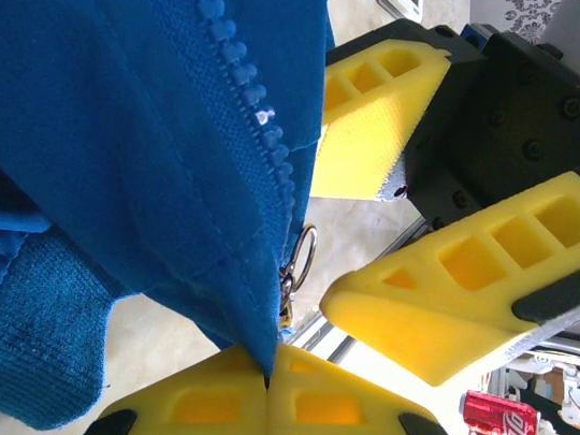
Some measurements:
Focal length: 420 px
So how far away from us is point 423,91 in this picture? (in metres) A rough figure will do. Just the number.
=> 0.13
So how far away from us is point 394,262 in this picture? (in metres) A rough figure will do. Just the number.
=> 0.09
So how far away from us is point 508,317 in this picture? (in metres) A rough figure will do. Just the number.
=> 0.09
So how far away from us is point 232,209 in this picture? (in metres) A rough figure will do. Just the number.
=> 0.07
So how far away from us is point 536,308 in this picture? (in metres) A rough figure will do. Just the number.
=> 0.09
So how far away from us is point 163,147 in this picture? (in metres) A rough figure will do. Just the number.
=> 0.07
